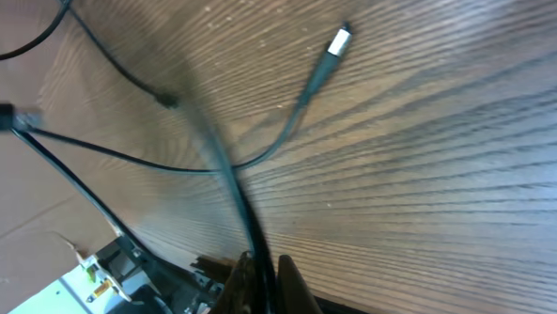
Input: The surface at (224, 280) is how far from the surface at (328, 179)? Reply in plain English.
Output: roughly 27.0 cm
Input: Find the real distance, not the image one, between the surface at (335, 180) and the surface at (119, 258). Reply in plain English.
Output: Looks like 372.2 cm.
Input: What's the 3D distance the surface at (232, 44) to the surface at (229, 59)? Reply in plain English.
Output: I'd say 1.2 cm.
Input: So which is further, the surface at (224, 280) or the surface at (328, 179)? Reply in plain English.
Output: The surface at (224, 280), it's more distant.
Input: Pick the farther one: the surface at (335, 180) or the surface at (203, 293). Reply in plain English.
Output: I think the surface at (203, 293).
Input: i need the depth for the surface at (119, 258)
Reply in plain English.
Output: Around 329.6 cm.
